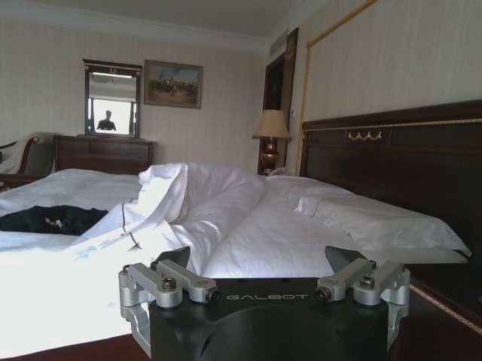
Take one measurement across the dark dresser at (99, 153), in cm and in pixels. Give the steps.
Real size ~ 114.5 cm
Endpoints: (55, 152), (152, 156)
Size in pixels = sqrt((152 - 55)**2 + (156 - 152)**2) = 97 px
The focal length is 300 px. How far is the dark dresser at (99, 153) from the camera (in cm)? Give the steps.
Distance = focal length * real size / size in pixels = 300 * 114.5 / 97 = 354.1 cm
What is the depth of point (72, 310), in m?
0.763
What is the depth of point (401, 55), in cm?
172.3
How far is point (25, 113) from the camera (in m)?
3.882
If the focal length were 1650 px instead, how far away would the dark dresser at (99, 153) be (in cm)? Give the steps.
Distance = focal length * real size / size in pixels = 1650 * 114.5 / 97 = 1947.7 cm
